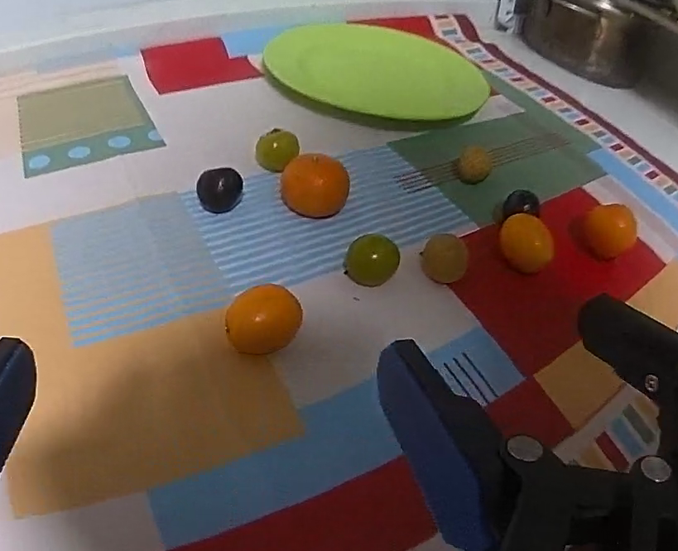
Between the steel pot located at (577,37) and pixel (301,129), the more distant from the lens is the steel pot located at (577,37).
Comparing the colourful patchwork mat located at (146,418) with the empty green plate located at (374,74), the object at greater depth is the empty green plate.
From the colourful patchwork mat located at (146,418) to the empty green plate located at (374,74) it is 39.0 centimeters.
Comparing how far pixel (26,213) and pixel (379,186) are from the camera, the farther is pixel (379,186).
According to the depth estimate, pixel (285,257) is 28.3 centimeters from the camera.
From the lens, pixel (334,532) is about 18.2 centimeters away.
